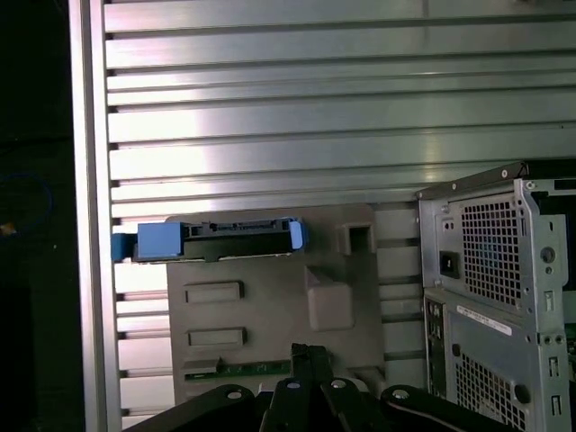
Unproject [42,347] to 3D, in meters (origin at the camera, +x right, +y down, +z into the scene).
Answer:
(-0.814, 0.423, 1.167)

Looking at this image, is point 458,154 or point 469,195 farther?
point 458,154

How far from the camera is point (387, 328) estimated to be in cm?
37.5

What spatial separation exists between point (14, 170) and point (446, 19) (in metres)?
1.354

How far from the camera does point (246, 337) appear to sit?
36.5cm

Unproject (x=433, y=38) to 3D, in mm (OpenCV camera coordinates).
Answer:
(159, -200, 387)

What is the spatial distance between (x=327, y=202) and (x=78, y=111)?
0.922 ft

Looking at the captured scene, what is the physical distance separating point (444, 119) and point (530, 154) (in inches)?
4.07

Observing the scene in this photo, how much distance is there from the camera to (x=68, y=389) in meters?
1.166

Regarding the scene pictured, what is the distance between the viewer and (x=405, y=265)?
378 millimetres

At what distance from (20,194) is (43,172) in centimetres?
10.8

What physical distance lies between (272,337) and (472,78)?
352 millimetres

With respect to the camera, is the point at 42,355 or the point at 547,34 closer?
the point at 547,34

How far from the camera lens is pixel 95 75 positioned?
1.237 ft

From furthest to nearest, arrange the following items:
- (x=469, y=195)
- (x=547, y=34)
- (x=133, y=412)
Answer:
(x=547, y=34) > (x=133, y=412) > (x=469, y=195)

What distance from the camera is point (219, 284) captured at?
357 mm

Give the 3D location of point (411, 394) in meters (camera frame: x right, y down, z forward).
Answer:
(0.037, 0.052, 0.106)

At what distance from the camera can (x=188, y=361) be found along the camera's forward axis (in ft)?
1.178

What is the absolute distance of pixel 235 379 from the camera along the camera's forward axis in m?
0.358

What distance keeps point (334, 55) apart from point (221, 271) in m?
0.261

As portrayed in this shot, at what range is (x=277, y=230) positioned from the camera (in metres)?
0.220

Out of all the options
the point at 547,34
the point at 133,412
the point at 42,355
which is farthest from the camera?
the point at 42,355

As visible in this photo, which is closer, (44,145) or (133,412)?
(133,412)
